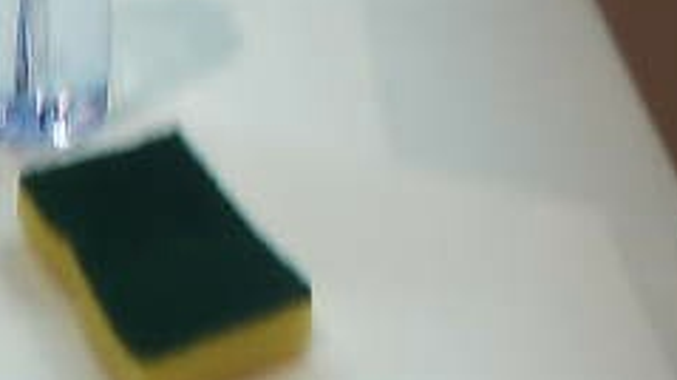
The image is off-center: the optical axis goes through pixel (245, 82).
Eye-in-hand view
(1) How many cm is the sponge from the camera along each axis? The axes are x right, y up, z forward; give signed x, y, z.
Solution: (-1.7, -7.5, 43.6)
